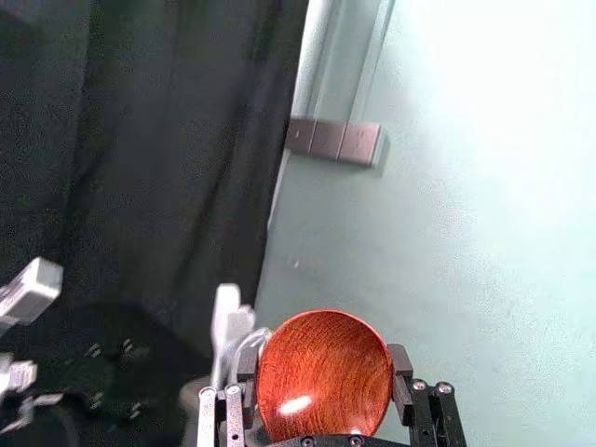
Q1. Depth ordering question: the spot at pixel (94, 250) in front of the spot at pixel (568, 405) relative to the camera? Write 1 for yes and 0 for no.
A1. 0

Q2. Depth ordering question: the spot at pixel (511, 154) in front of the spot at pixel (285, 257) relative to the camera? Write 1 for yes and 0 for no.
A2. 1

Q3. Depth ordering question: the spot at pixel (191, 190) in front of the spot at pixel (49, 154) relative to the camera? Write 1 for yes and 0 for no.
A3. 0

Q4. Could you work out the distance between the spot at pixel (94, 250) and the spot at pixel (568, 405) in inches?
A4. 38.5

Q5. Camera distance of the spot at pixel (557, 41) in inches?
A5. 26.2

Q6. Let me check the distance from the spot at pixel (285, 257) to the spot at pixel (511, 154). [inches]
A6. 23.0

Q7. How far would I have to move to get from the spot at pixel (49, 154) to the spot at pixel (557, 41) in a straight line in inches?
A7. 38.0

